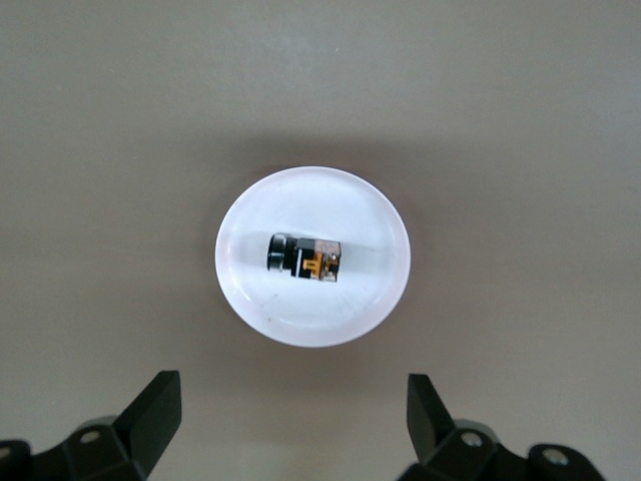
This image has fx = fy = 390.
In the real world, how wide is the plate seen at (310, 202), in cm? About 19 centimetres
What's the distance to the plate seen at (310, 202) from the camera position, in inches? About 14 inches
